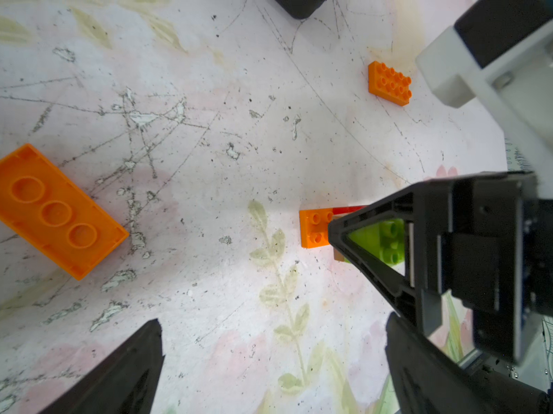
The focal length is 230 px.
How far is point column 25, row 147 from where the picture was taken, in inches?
4.5 inches
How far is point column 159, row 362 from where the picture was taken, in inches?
3.7 inches
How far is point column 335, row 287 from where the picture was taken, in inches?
9.0 inches
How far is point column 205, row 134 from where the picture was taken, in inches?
6.8 inches
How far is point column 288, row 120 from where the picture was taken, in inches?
8.3 inches
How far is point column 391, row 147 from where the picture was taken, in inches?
11.1 inches
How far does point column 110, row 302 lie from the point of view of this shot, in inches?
5.5 inches
